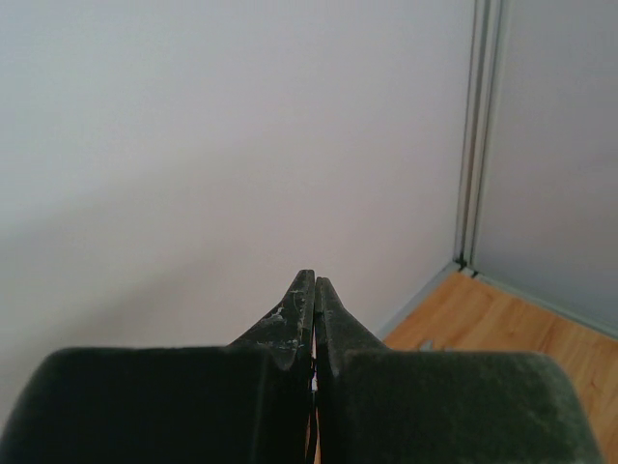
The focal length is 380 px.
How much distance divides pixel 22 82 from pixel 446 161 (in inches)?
23.09

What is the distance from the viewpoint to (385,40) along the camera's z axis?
443 mm

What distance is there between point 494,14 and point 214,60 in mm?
464

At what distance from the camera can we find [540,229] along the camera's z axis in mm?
667

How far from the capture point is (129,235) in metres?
0.31

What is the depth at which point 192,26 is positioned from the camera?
28.8 cm

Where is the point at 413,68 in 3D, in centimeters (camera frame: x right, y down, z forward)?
(13.2, -22.2, 49.9)

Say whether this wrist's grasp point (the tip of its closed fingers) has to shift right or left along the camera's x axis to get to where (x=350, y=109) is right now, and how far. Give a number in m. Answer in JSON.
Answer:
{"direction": "right", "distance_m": 0.042}

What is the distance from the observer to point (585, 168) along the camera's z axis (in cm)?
56.9

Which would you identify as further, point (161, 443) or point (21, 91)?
point (21, 91)

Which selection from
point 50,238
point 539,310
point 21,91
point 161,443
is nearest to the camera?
point 161,443

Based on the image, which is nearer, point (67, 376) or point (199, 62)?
point (67, 376)

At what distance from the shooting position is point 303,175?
16.77 inches

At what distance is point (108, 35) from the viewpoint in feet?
0.83

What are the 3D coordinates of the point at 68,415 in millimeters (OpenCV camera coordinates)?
(-21, 15, 31)

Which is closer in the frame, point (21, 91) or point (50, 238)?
point (21, 91)

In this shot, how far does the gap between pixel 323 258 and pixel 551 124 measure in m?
0.41

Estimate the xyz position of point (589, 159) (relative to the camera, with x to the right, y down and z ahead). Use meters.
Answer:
(0.412, -0.113, 0.559)

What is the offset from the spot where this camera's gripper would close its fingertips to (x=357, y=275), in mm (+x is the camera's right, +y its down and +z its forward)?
(66, 42, 426)

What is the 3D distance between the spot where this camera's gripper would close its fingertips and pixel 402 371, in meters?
0.12

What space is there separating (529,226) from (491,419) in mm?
750

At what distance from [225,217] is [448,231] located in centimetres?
51.7

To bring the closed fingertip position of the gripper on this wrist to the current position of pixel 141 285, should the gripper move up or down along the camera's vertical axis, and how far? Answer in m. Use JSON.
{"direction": "down", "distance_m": 0.026}

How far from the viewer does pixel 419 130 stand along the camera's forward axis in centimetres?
56.0

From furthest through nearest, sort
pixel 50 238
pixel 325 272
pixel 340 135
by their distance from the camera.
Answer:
pixel 325 272, pixel 340 135, pixel 50 238

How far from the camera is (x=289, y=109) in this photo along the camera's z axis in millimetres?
380

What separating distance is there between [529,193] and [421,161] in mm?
220
